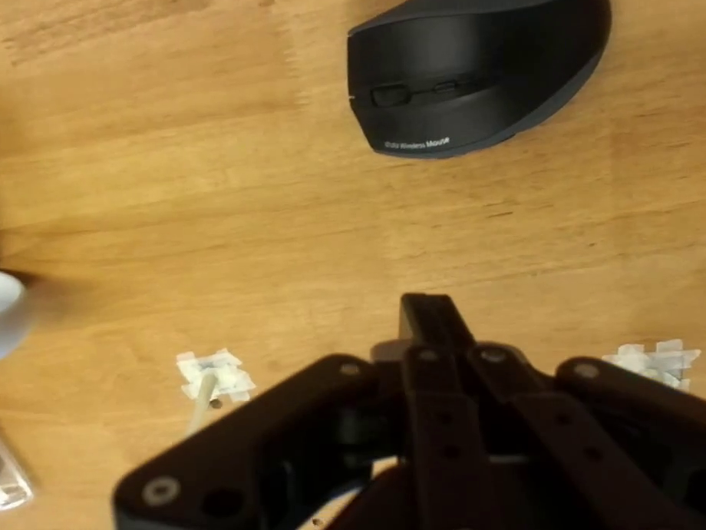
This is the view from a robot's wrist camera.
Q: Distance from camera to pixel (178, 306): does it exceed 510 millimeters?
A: no
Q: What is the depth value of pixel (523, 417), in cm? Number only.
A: 10.1
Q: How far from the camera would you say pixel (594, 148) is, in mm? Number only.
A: 263
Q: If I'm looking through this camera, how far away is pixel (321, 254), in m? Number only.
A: 0.304
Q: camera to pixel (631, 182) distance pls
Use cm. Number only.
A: 27.0
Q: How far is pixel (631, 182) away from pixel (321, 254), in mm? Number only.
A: 153
